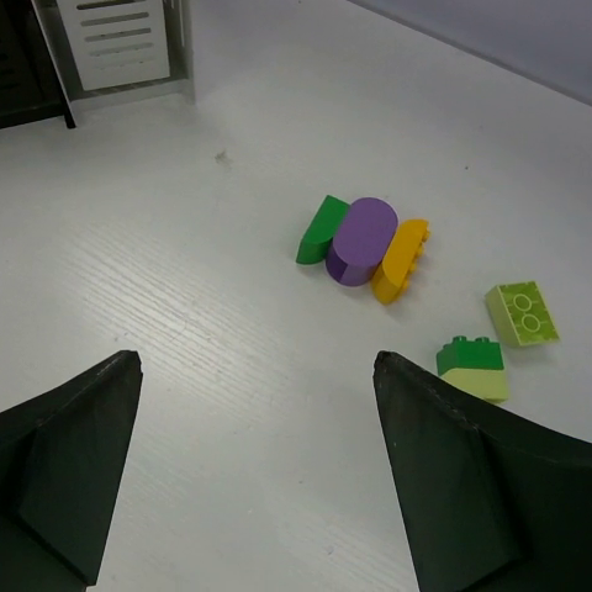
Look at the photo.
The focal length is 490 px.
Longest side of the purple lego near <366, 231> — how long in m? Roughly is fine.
0.07 m.
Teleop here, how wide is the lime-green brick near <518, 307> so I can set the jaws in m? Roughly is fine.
0.04 m.
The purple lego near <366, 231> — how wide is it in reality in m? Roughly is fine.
0.04 m.
